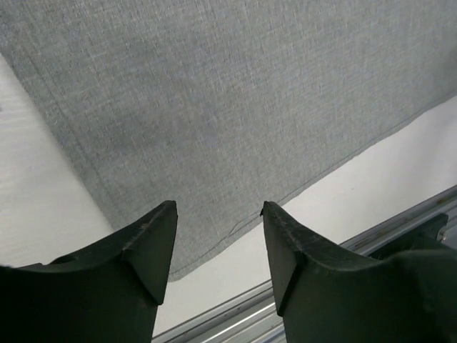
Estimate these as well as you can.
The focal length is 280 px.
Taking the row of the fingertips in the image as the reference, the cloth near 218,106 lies above it.
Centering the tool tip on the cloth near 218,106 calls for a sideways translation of 0.3 centimeters left.
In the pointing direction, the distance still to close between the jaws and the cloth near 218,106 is 8.9 centimeters.
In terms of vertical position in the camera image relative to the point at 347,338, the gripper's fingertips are further up.
